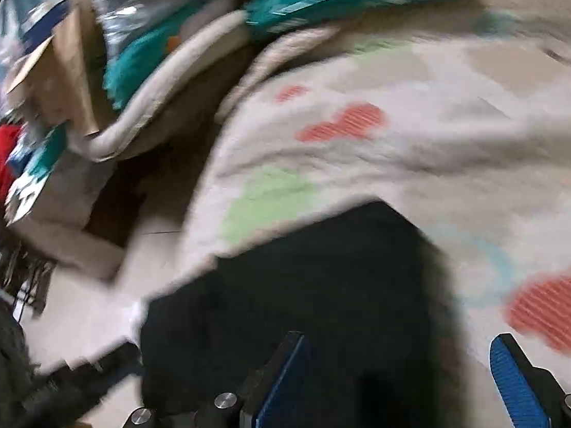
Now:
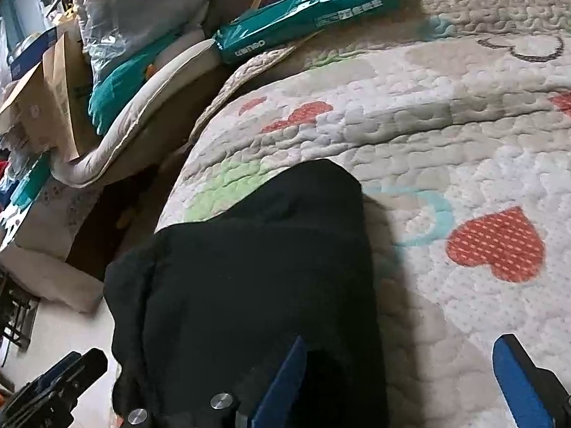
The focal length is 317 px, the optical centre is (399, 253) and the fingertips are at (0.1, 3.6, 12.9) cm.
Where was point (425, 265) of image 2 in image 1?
[479, 324]
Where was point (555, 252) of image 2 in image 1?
out of view
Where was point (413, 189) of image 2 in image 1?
[473, 235]
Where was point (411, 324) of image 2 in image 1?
[464, 383]
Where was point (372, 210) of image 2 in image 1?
[429, 256]
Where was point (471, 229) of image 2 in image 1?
[526, 290]
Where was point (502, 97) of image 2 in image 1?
out of view
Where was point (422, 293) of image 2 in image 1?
[475, 354]
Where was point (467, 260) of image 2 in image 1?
[521, 324]
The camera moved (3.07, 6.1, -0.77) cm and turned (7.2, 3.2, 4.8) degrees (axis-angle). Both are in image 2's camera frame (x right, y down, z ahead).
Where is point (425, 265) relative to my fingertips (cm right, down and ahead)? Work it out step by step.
Same point in image 1: (479, 324)
Lens distortion: small
Corrected for the turn = (479, 324) rotated by (-7.2, -3.2, -4.8) degrees = (470, 360)
Shift in y = 360 - 265 = 95 px
Pixels from centre = 360 - 253 = 107 px
Depth = (focal length * move down - pixels from centre * move ahead) / shift = (317 * 6.1 - 107 * (-0.77)) / 95 = (1933.7 - (-82.39)) / 95 = 2016.09 / 95 = 21.2 cm
Right of the camera = (x - centre x) * depth / focal length = (425 - 399) * 21.2 / 317 = 1.7 cm
Down from the camera = (y - centre y) * depth / focal length = (265 - 253) * 21.2 / 317 = 0.8 cm
From the fingertips = (right, down, depth) - fingertips = (1.7, 0.8, 21.2) - (0.1, 3.6, 12.9) = (1.6, -2.8, 8.3) cm
If I closed now, would that point be between the fingertips? no
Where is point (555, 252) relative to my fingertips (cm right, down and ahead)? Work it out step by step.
Same point in image 1: out of view, so can't triangulate
Estimated depth ≈ 18.9 cm
Right of the camera ≈ 10.2 cm
Down from the camera ≈ 0.0 cm
From the fingertips = (right, down, depth) - fingertips = (10.2, 0.0, 18.9) - (0.1, 3.6, 12.9) = (10.1, -3.6, 6.0) cm
If I closed now, would that point be between the fingertips? no
